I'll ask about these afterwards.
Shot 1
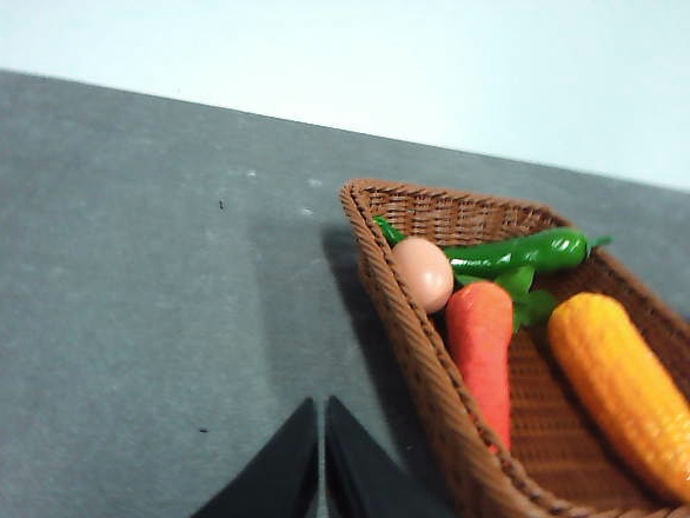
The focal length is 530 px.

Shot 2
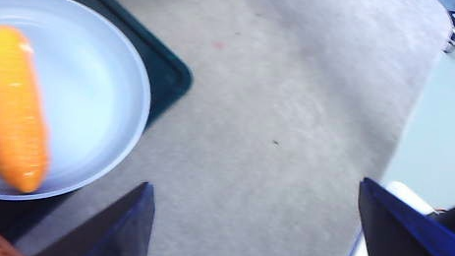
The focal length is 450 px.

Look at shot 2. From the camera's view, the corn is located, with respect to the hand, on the left.
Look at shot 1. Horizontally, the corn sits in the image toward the right.
